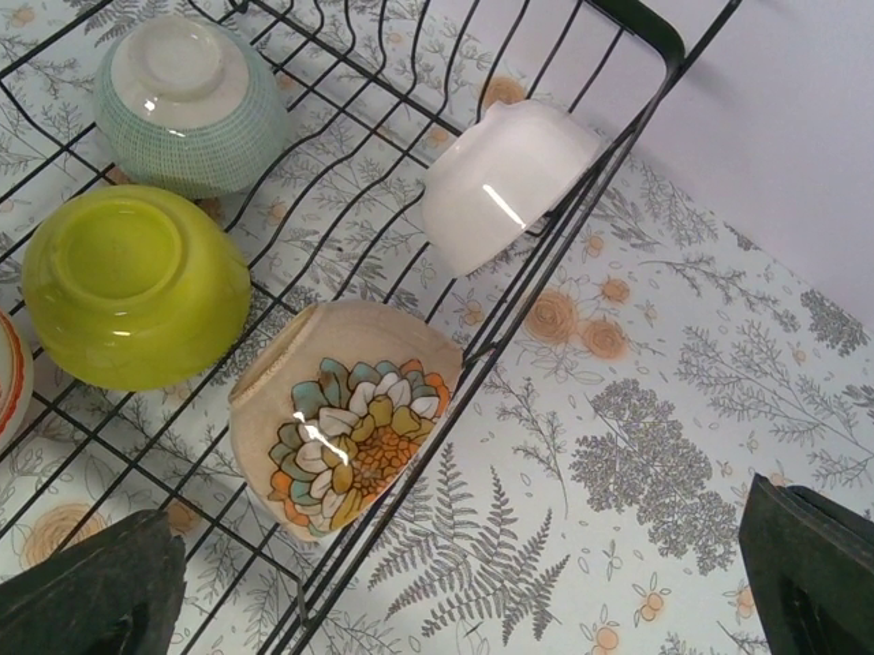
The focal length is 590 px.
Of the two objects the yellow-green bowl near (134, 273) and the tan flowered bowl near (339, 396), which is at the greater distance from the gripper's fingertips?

The yellow-green bowl.

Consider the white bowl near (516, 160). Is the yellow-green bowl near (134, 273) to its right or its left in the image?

Left.

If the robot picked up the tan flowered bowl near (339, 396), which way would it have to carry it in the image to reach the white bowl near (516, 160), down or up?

Up.

